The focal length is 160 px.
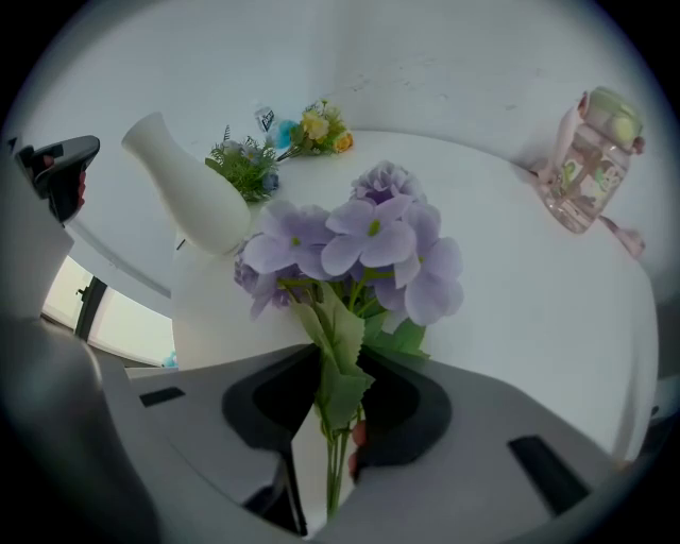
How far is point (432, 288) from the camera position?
0.279 feet

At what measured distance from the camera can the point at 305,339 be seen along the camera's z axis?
0.129 metres

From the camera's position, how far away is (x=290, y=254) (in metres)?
0.098

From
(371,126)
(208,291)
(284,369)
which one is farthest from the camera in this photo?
(371,126)

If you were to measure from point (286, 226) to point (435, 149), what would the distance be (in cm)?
32.9

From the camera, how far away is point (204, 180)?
0.482 ft

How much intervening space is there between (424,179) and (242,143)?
328mm

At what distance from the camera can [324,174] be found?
0.871 ft

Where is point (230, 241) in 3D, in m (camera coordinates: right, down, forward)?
(-0.161, -0.039, 0.203)

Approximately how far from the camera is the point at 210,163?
0.216 m

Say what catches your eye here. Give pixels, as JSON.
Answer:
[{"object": "pink bottle", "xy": [590, 159]}, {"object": "vase", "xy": [187, 191]}]

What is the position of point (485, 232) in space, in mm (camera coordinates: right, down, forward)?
(151, -39, 136)

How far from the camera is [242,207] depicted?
0.672ft

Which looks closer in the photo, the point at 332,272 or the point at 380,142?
the point at 332,272

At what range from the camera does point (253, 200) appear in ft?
0.895

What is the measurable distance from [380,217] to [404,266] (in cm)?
3.1

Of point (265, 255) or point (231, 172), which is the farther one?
point (231, 172)

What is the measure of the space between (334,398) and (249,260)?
0.101m
